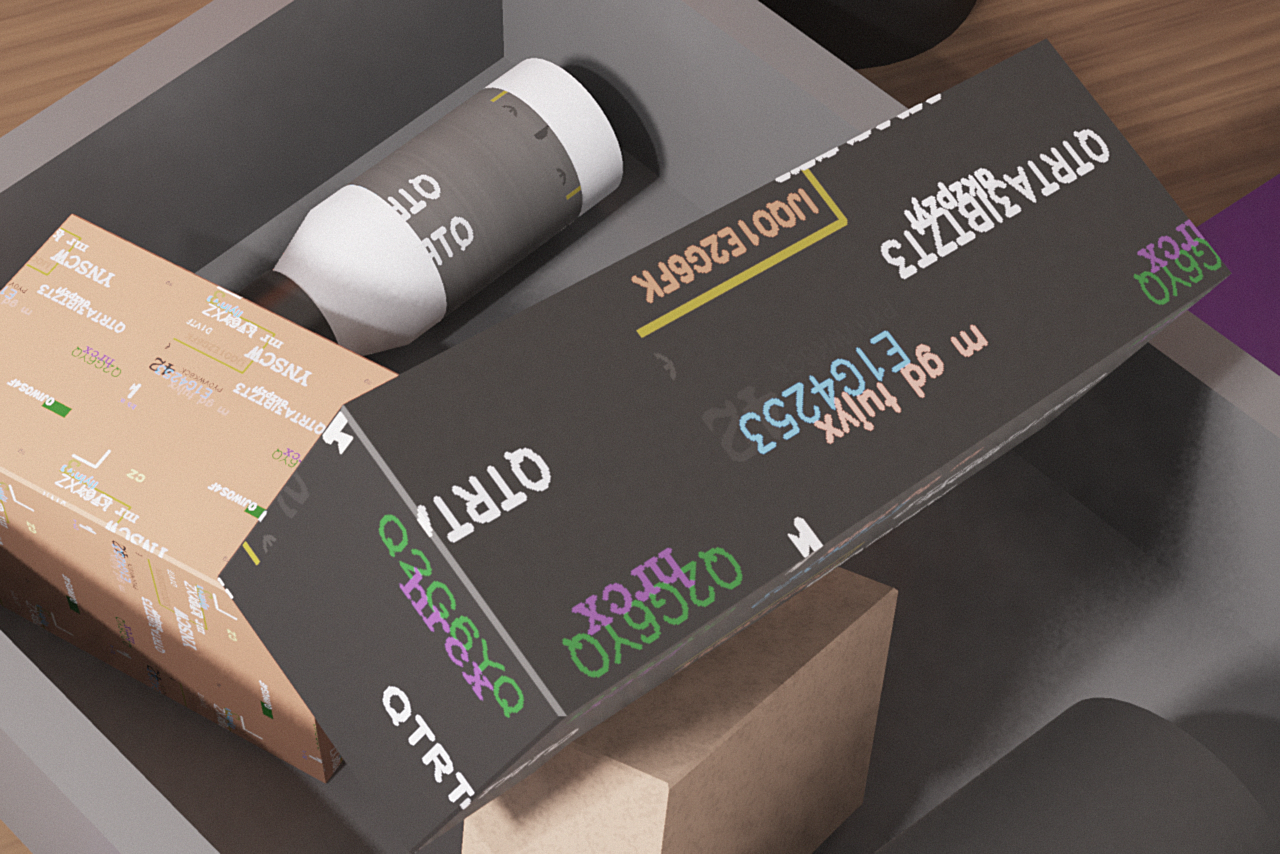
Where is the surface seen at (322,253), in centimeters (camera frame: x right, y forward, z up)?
(-7.9, 63.0, 4.3)

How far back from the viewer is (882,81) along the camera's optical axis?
725 mm

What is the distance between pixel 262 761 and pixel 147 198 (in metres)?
0.148

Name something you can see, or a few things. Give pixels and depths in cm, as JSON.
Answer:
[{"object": "box", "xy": [721, 744], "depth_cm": 49.4}]

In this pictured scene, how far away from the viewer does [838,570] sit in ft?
1.832

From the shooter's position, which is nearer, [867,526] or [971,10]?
[867,526]

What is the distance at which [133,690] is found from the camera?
0.602 meters

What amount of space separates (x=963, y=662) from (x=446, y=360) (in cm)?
21.4

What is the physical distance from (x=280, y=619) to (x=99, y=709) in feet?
0.471

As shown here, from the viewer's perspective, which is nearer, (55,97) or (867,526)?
(867,526)

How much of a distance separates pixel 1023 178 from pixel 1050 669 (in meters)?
0.139

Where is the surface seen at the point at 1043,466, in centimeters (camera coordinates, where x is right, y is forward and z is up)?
(10.2, 64.2, -1.0)

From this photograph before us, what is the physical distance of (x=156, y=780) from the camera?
1.932ft

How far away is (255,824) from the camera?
1.912 feet

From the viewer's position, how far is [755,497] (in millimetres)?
458

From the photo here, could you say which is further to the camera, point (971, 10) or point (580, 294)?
point (971, 10)

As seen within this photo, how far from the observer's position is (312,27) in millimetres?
646

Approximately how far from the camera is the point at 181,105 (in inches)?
24.65
